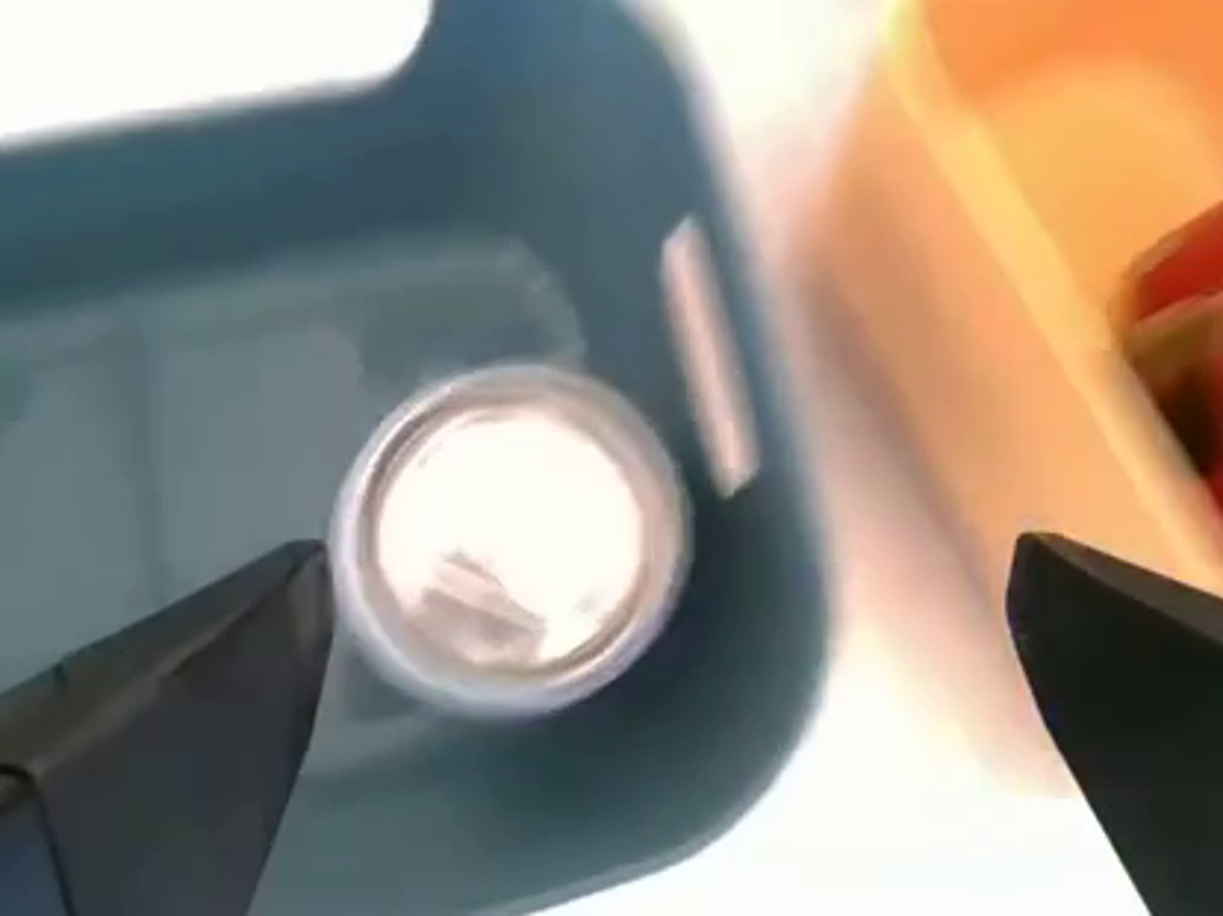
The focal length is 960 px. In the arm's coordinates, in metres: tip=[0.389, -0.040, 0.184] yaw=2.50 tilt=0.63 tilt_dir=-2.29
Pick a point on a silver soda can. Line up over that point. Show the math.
Silver soda can: at (511, 522)
Spot straight below the gripper: (632, 626)
Offset right in the image ≈ -0.021 m
Offset up in the image ≈ 0.017 m
Image right, in the arm's axes = (cos(yaw), sin(yaw)) = (cos(2.50), sin(2.50)) = (-0.801, 0.598)
Image up, in the arm's axes = (-sin(yaw), cos(yaw)) = (-0.598, -0.801)
Move = offset right * image right + offset up * image up = -0.021 * (-0.801, 0.598) + 0.017 * (-0.598, -0.801) = (0.007, -0.026) m
Goal = tip + move = (0.389, -0.040) + (0.007, -0.026) = (0.396, -0.066) m
Length of the move = sqrt(0.007^2 + (-0.026)^2) = 0.027 m
Lined up before the move (within 0.02 m)? 0.027 >= 0.02, so no
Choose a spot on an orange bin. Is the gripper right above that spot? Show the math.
Orange bin: at (1133, 51)
Spot straight below the gripper: (632, 626)
Offset right in the image ≈ 0.183 m
Offset up in the image ≈ 0.199 m
Image right, in the arm's axes = (cos(yaw), sin(yaw)) = (cos(2.50), sin(2.50)) = (-0.801, 0.598)
Image up, in the arm's axes = (-sin(yaw), cos(yaw)) = (-0.598, -0.801)
Move = offset right * image right + offset up * image up = 0.183 * (-0.801, 0.598) + 0.199 * (-0.598, -0.801) = (-0.266, -0.050) m
Goal = tip + move = (0.389, -0.040) + (-0.266, -0.050) = (0.123, -0.090) m
Length of the move = sqrt((-0.266)^2 + (-0.050)^2) = 0.271 m
Lined up (within 0.02 m)? 0.271 >= 0.02, so no
